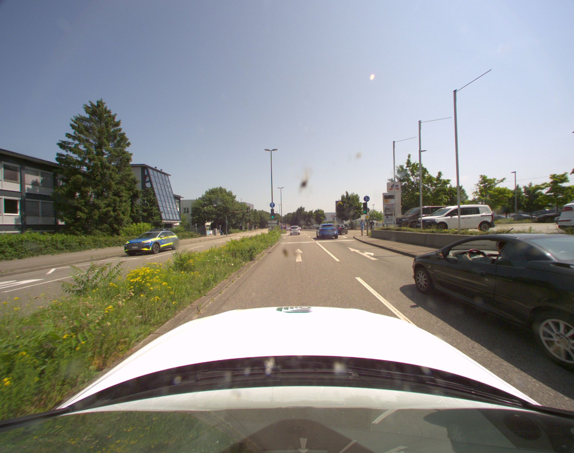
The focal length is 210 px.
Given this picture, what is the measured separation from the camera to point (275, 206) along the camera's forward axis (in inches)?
967

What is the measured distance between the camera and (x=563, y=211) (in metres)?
6.85

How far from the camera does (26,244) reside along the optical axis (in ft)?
43.8

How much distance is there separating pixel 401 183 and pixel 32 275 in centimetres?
3189

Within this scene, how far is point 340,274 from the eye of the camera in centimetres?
644

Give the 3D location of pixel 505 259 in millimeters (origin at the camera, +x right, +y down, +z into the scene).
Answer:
(3451, 550, 3462)

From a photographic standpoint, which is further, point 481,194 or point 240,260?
point 481,194

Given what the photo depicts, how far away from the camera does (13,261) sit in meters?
12.0

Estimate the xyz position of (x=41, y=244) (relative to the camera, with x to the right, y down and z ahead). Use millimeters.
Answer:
(-16486, 1283, 14177)

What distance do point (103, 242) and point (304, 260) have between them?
19.7 metres

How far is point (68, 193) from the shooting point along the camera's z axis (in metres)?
23.7

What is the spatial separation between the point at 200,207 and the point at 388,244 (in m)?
64.9

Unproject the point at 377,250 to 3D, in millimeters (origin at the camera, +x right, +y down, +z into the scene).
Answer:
(4886, 1377, 12103)

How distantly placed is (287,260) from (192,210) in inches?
2807

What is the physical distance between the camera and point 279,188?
159ft

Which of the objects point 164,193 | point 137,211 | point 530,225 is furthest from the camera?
point 164,193

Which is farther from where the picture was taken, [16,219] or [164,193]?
[164,193]

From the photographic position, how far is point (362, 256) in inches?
399

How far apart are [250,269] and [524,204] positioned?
61.5m

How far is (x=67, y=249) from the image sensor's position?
625 inches

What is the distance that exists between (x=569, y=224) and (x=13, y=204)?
47794mm

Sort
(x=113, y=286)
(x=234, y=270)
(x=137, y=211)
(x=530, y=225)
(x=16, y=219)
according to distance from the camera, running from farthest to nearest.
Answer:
(x=137, y=211) > (x=16, y=219) > (x=530, y=225) > (x=234, y=270) > (x=113, y=286)

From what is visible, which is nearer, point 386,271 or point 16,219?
point 386,271
